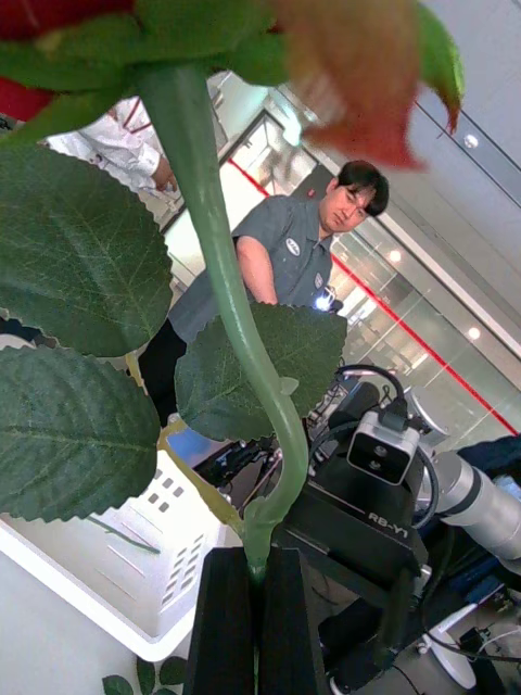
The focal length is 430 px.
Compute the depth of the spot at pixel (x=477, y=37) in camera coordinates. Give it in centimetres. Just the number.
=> 237.1
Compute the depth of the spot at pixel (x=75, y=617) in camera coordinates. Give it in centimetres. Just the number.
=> 52.3
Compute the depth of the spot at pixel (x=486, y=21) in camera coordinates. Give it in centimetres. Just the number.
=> 224.9
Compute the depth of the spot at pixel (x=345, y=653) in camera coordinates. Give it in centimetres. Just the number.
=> 198.4
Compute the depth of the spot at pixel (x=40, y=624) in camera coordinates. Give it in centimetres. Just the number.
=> 48.7
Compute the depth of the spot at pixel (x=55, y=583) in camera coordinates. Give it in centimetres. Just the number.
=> 50.8
